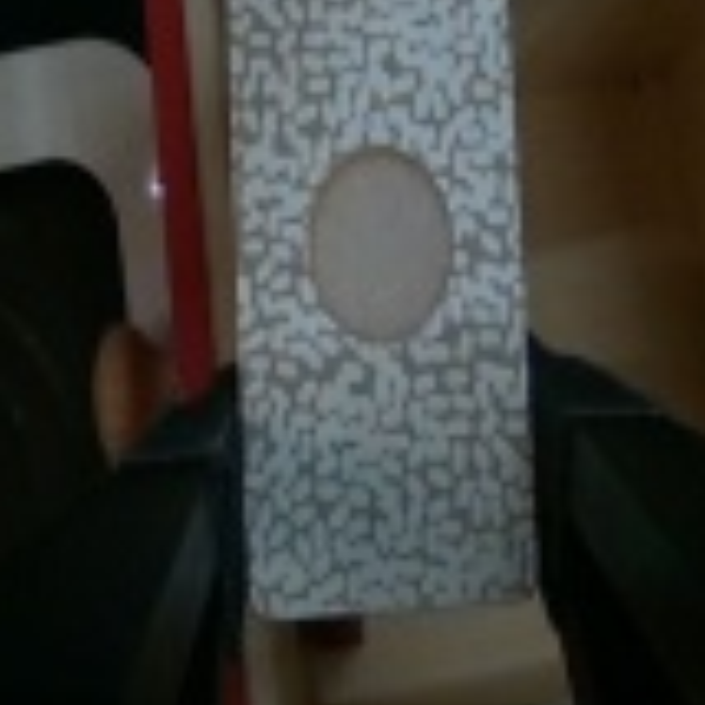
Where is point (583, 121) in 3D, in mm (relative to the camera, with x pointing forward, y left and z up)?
(249, -56, 42)

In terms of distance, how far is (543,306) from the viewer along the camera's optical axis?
0.241 m

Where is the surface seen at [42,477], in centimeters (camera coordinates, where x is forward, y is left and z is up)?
(21.4, 6.4, -1.9)

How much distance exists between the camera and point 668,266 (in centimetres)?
24.4

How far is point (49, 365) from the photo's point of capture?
21.7 centimetres

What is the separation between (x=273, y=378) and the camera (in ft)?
0.384

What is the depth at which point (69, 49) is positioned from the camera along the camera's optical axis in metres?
0.225

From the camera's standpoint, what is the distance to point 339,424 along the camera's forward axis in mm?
117

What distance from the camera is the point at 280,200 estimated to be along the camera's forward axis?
11.8cm

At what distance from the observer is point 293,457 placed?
11.7 centimetres

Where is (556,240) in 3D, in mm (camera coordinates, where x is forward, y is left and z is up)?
(243, -48, 20)

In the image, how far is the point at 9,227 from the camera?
22.0 cm
